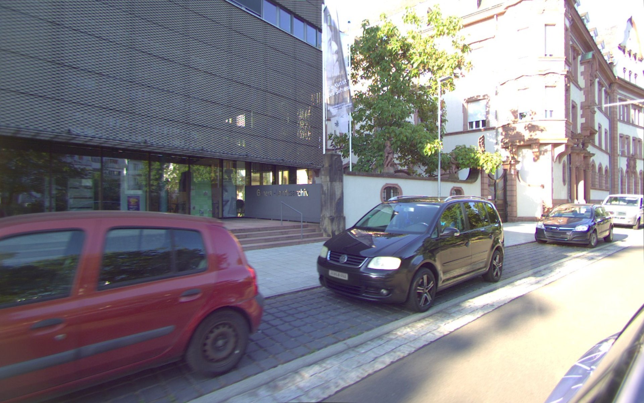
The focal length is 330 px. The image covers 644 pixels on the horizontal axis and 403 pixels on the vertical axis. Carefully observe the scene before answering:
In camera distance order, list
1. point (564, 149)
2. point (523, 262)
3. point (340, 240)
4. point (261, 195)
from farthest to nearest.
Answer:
1. point (564, 149)
2. point (261, 195)
3. point (523, 262)
4. point (340, 240)

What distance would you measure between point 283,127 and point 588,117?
2771 cm

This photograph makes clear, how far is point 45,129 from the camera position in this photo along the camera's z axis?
8852 millimetres

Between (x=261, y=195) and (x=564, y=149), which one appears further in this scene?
(x=564, y=149)

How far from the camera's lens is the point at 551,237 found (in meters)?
11.8

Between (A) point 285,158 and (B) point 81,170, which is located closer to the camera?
(A) point 285,158

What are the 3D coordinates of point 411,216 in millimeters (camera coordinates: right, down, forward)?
(1889, 373, 6723)

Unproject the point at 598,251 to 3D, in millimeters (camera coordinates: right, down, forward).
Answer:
(8655, 1600, 10253)

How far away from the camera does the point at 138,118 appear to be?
11.8 m

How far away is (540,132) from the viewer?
22.6 m

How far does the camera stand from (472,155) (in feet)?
59.7

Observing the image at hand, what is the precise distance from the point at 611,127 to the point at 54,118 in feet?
167

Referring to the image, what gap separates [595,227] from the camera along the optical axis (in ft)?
37.0

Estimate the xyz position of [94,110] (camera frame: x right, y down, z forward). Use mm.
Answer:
(-7212, -2698, 10747)

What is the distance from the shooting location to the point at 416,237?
483cm

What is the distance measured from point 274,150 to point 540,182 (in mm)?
18317

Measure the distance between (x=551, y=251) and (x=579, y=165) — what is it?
76.5 ft

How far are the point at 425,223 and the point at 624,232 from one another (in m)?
16.5

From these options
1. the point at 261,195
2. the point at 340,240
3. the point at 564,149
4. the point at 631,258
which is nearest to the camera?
the point at 340,240

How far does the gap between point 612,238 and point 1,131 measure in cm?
2065

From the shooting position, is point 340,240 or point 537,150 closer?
point 340,240

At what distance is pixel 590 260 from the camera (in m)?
8.65

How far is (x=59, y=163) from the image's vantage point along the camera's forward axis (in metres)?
19.0
